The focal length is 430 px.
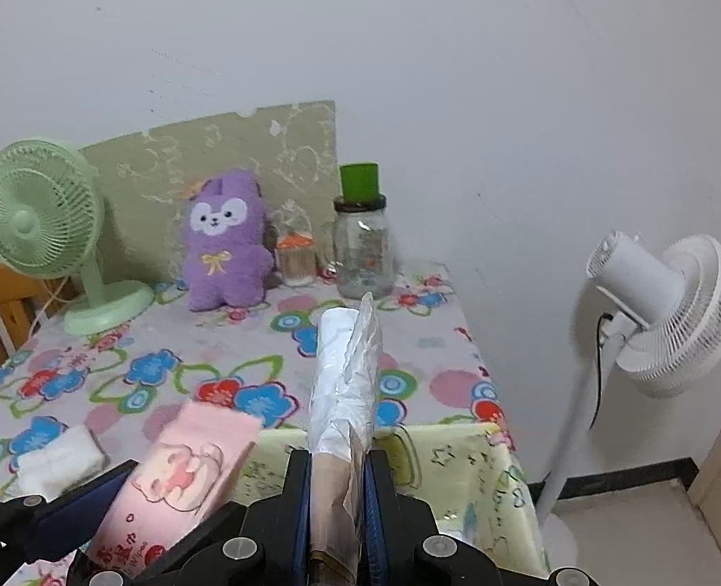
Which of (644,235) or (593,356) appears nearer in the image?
(644,235)

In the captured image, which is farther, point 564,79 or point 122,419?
point 564,79

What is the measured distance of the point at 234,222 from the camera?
610mm

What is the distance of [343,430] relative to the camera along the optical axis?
0.364 feet

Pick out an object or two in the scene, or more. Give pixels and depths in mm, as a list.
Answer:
- white plastic-wrapped roll [343, 373]: 127 mm
- white floor fan [668, 317]: 546 mm

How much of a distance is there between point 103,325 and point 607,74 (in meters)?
0.93

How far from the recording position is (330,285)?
0.66 meters

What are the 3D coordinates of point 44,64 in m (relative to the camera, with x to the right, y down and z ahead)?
(-0.564, -0.454, 0.558)

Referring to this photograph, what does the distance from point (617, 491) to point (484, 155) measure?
1055mm

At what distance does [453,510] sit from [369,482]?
19.0 centimetres

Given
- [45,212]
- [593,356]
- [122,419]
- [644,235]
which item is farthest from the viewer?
[593,356]

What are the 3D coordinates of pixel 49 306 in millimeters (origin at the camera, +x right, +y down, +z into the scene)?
(-625, 4, 710)

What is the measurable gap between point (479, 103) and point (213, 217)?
1.470 feet

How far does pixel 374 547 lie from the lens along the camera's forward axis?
7.7 cm

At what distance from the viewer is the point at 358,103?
63.3 centimetres

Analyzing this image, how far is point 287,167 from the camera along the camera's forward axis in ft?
2.21

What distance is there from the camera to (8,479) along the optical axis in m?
0.30

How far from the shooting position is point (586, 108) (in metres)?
0.62
